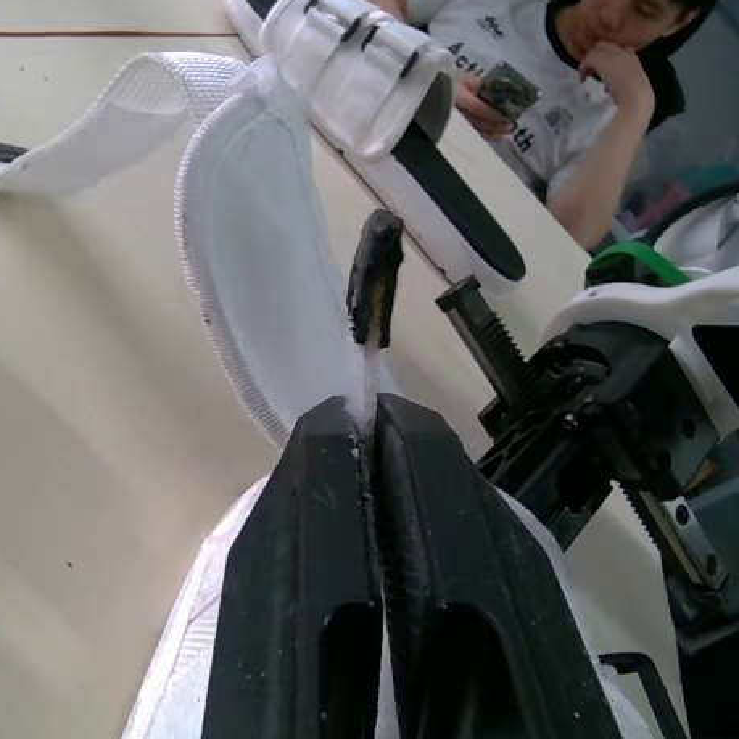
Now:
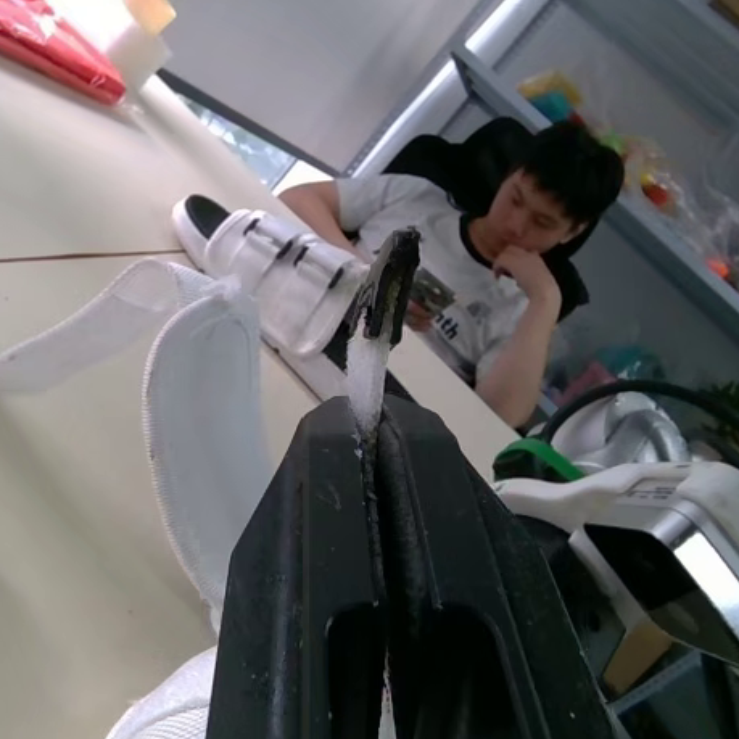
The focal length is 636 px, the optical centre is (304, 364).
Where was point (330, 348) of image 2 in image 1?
[399, 149]
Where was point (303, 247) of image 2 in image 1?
[373, 26]
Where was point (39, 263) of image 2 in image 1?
[76, 40]
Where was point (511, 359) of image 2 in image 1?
[587, 176]
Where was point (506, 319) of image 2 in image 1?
[588, 130]
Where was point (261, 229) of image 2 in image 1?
[324, 5]
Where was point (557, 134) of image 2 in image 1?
out of view
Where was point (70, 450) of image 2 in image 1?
[124, 249]
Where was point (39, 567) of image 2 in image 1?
[101, 369]
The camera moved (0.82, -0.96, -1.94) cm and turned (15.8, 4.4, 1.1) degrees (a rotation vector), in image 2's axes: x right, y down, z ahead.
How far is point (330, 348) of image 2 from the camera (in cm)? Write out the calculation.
Same point in image 1: (399, 149)
Lens distortion: small
Corrected for the turn = (399, 149) rotated by (-15.8, -4.4, -1.1) degrees = (343, 332)
Shift in y = 332 - 348 = -16 px
Pixels from centre = 332 - 364 = -32 px
Depth = (focal length * move down - pixels from centre * move ahead) / shift = (636 * (-0.96) - (-32) * (-1.94)) / (-16) = (-610.56 - 62.08) / (-16) = -672.64 / (-16) = 42.0 cm
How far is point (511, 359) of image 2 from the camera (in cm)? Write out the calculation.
Same point in image 1: (587, 176)
Lens distortion: small
Corrected for the turn = (587, 176) rotated by (-15.8, -4.4, -1.1) degrees = (518, 355)
Shift in x = 518 - 511 = 7 px, too small to triangulate
Depth by eye ~ 103.7 cm
